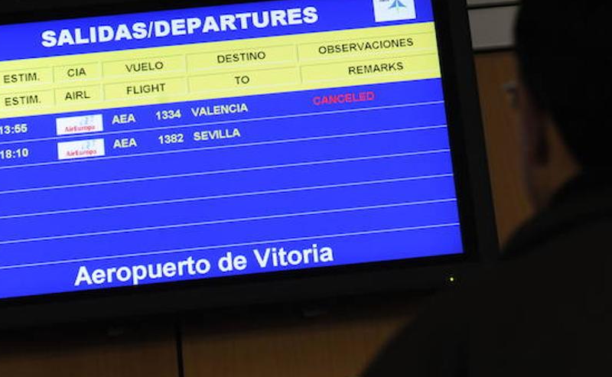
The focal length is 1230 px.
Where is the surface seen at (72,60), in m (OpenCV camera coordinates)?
(-0.60, -0.33, 3.17)

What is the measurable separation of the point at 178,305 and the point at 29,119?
2.01ft

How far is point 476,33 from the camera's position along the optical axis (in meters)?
3.41

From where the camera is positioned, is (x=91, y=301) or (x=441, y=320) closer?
(x=441, y=320)

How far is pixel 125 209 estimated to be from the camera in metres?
3.08

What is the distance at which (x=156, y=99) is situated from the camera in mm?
3139

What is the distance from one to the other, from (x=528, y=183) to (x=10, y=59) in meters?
2.06

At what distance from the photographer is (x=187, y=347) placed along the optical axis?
10.4 ft

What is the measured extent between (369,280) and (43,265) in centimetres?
81

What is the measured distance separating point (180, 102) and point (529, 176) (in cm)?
185

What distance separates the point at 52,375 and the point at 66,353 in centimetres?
6

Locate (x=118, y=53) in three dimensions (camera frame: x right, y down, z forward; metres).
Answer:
(-0.48, -0.35, 3.17)

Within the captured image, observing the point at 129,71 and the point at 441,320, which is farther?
the point at 129,71

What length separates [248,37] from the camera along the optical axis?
3.18 meters

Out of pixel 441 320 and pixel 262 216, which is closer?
pixel 441 320

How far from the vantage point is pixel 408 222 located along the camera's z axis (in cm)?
307

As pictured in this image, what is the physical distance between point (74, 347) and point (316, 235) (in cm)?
70

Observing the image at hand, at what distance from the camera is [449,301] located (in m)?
1.22

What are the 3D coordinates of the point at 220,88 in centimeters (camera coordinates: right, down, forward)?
(-22, -26, 314)

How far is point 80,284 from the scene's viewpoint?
305 cm

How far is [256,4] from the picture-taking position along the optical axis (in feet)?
10.5
